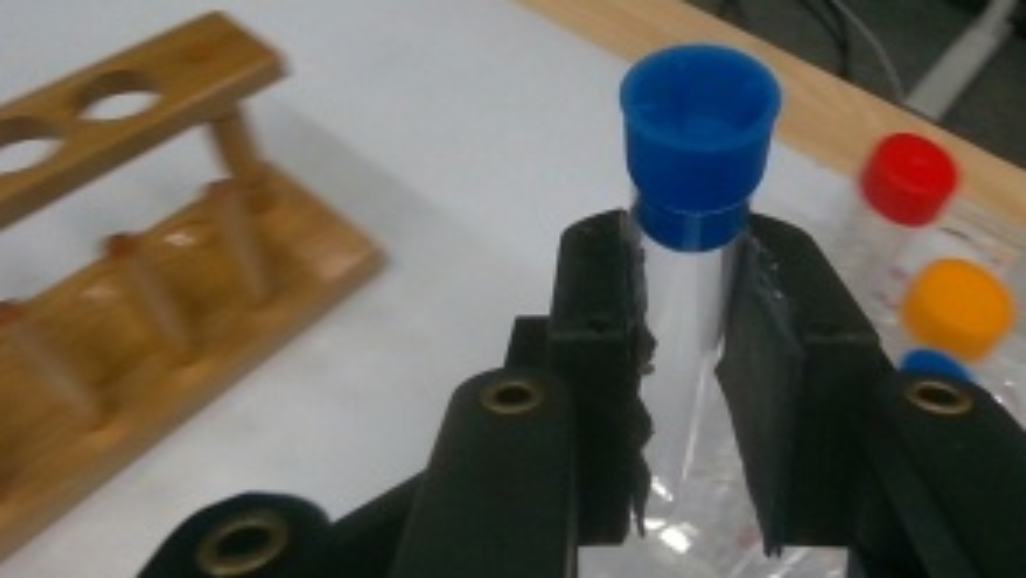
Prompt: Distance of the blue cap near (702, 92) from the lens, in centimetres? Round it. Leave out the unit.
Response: 7

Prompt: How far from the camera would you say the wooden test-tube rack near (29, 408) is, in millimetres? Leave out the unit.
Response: 230

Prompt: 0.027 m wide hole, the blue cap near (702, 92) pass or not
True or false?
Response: true

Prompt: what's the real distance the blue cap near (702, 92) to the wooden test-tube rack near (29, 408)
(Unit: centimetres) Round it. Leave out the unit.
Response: 25

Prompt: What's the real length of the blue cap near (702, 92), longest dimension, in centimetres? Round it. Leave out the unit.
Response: 2

